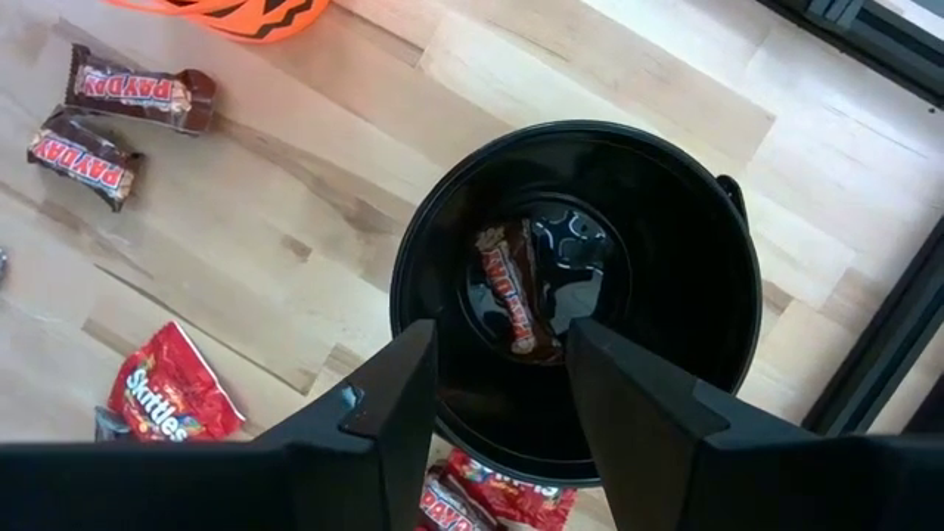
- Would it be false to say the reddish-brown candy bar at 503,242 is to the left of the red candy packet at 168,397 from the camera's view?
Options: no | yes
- yes
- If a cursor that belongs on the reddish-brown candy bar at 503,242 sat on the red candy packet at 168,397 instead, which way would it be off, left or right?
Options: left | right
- left
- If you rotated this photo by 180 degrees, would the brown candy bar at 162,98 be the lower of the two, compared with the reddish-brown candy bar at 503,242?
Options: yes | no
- yes
